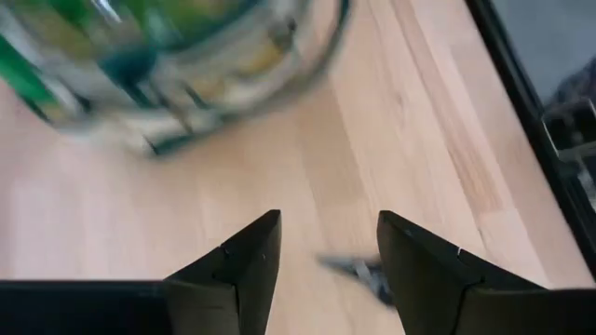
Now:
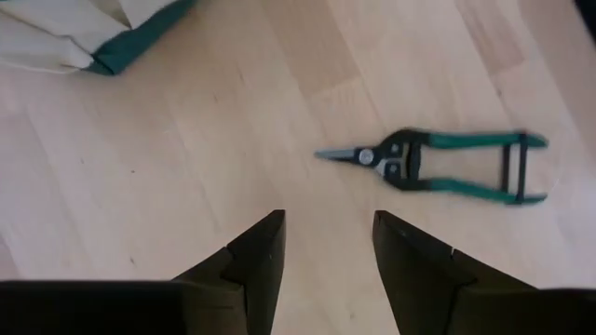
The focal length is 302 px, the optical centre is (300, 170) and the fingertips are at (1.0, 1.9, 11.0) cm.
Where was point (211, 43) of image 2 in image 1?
[246, 149]
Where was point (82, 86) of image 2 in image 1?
[135, 169]
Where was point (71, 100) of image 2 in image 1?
[121, 179]
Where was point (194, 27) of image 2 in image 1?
[235, 135]
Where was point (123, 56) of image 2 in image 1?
[173, 146]
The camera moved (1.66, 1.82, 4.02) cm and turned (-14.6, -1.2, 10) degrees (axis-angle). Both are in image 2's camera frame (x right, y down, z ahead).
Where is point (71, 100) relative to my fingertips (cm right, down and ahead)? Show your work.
Same point in image 1: (121, 179)
Lens distortion: small
Without the rotation = (121, 179) rotated by (14.6, 1.2, -10) degrees = (125, 133)
Shift in x = 125 - 71 = 54 px
Pixels from centre = 125 - 300 = -175 px
Depth = (focal length · move right - pixels from centre · move ahead) / shift = (302 · 1.66 - (-175) · 4.02) / 54 = (501.32 - (-703.5)) / 54 = 1204.82 / 54 = 22.3 cm
Right of the camera ≈ -17.2 cm
Down from the camera ≈ -5.2 cm
From the fingertips = (right, down, depth) - fingertips = (-17.2, -5.2, 22.3) - (1.0, 1.9, 11.0) = (-18.2, -7.1, 11.3) cm
Would the fingertips close on that exact spot? no
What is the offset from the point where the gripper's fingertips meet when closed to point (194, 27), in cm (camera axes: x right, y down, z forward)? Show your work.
Same point in image 1: (235, 135)
Lens distortion: small
Without the rotation = (235, 135) rotated by (14.6, 1.2, -10) degrees = (226, 66)
Shift in y = 66 - 27 = 39 px
Pixels from centre = 66 - 170 = -104 px
Depth = (focal length · move down - pixels from centre · move ahead) / shift = (302 · 1.82 - (-104) · 4.02) / 39 = (549.64 - (-418.08)) / 39 = 967.72 / 39 = 24.8 cm
Right of the camera ≈ -8.8 cm
Down from the camera ≈ -11.9 cm
From the fingertips = (right, down, depth) - fingertips = (-8.8, -11.9, 24.8) - (1.0, 1.9, 11.0) = (-9.8, -13.8, 13.8) cm
Would the fingertips close on that exact spot? no
